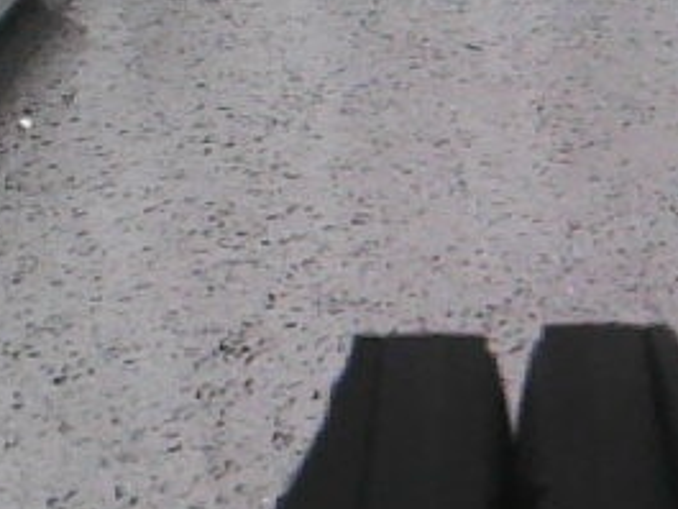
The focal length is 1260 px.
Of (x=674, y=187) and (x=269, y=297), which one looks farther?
(x=674, y=187)

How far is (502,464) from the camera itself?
0.299 feet

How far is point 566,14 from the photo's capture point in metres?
0.36

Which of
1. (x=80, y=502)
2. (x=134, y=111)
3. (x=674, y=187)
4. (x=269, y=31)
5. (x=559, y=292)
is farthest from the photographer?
(x=269, y=31)

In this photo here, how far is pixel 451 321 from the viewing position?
253mm

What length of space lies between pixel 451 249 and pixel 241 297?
0.04m

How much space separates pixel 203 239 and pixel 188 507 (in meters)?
0.08

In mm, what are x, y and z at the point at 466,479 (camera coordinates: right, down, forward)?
(9, 15, 87)

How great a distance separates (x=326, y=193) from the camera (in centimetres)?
29.4

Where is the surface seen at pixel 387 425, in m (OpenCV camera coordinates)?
(0.004, 0.012, 0.094)

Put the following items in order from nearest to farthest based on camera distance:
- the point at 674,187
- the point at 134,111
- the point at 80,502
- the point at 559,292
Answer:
1. the point at 80,502
2. the point at 559,292
3. the point at 674,187
4. the point at 134,111

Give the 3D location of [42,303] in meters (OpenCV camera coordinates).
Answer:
(-0.059, 0.009, 0.268)

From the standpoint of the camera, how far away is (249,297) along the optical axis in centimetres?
26.4

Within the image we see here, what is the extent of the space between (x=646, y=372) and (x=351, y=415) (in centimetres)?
2.4

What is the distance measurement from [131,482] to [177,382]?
24 mm

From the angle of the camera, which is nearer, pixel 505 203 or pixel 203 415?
pixel 203 415

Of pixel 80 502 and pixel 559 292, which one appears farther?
pixel 559 292

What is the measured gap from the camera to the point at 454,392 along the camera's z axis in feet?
0.32

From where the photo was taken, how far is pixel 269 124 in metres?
0.32

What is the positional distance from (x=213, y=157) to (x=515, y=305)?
0.302 feet

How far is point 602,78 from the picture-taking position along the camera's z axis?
1.081ft

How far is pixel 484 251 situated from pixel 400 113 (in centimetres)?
6.4

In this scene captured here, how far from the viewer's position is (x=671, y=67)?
0.33 meters
